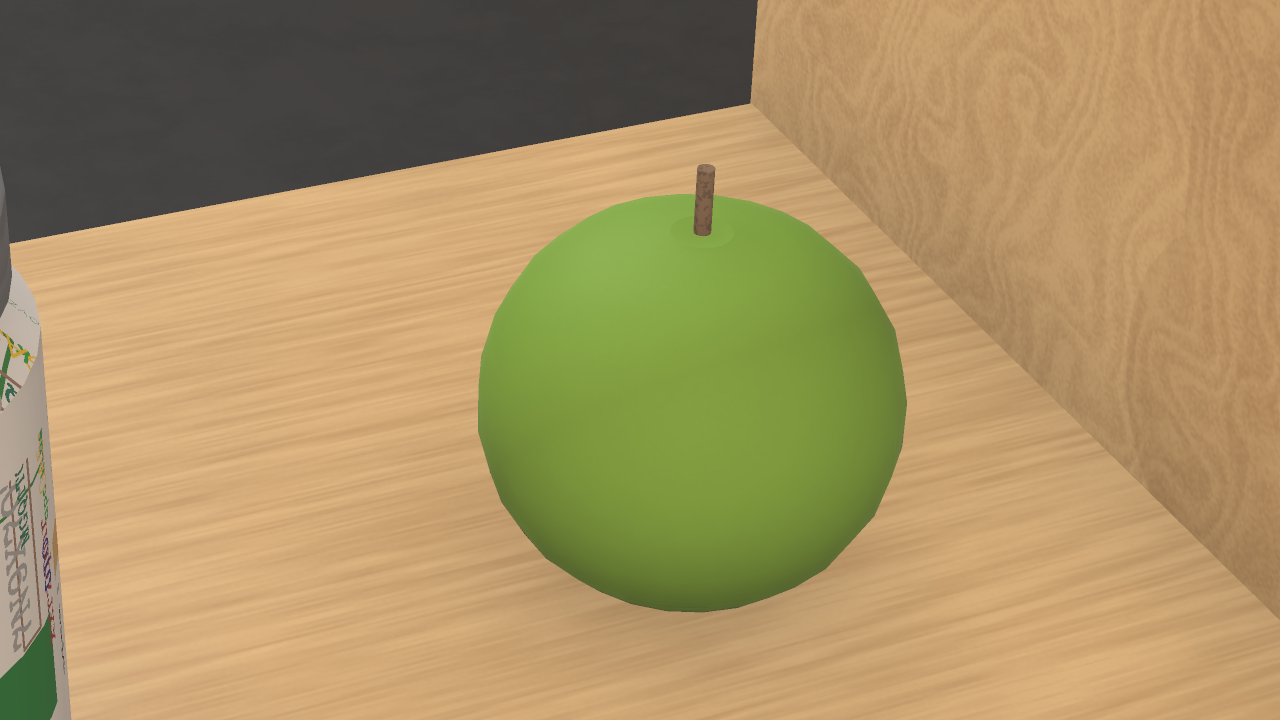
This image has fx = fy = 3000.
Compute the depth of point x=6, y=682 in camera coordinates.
342 mm

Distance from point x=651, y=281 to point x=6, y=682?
112 mm

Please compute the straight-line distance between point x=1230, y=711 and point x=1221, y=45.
95 mm

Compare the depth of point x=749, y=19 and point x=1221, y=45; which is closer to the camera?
Point x=1221, y=45

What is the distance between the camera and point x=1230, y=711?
426 mm

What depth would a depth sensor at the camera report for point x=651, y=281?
411 mm

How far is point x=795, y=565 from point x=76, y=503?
113 mm

